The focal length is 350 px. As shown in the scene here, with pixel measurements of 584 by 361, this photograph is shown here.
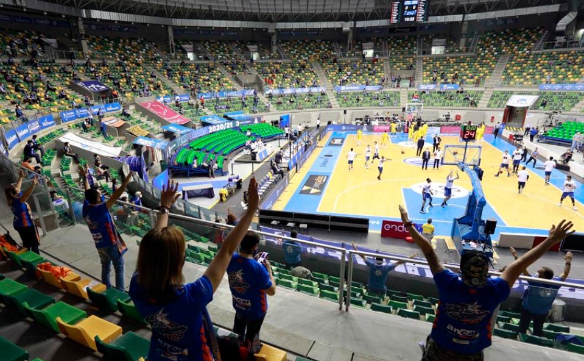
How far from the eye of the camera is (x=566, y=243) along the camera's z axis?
1335 cm

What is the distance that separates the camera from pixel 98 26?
4060 centimetres

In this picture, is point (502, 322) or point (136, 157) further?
point (136, 157)

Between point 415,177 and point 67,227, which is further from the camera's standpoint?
point 415,177

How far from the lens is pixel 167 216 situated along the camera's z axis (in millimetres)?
2695

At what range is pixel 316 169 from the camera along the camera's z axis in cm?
2505

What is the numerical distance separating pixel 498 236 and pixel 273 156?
17180 mm

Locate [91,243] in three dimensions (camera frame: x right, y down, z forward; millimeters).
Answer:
(-4152, 1300, 6952)

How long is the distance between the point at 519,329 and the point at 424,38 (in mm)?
55747

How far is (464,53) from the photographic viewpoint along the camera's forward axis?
166 feet

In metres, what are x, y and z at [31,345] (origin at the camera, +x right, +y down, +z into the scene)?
(-3.03, 1.91, 3.83)

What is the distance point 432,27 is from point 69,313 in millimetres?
59676

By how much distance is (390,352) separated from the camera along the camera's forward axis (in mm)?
4343

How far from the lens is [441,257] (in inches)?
474

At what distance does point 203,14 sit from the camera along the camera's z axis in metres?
45.3

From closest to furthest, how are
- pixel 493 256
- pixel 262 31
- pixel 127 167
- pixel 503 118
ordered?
pixel 493 256
pixel 127 167
pixel 503 118
pixel 262 31

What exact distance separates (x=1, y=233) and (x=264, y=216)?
9378 mm

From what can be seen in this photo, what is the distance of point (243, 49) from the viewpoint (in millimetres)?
51415

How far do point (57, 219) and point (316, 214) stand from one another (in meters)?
9.49

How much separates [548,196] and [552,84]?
2761cm

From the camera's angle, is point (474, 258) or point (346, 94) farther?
point (346, 94)

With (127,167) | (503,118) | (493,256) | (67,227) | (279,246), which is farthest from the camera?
(503,118)

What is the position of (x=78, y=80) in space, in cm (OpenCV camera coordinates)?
(-1848, -860, 2952)
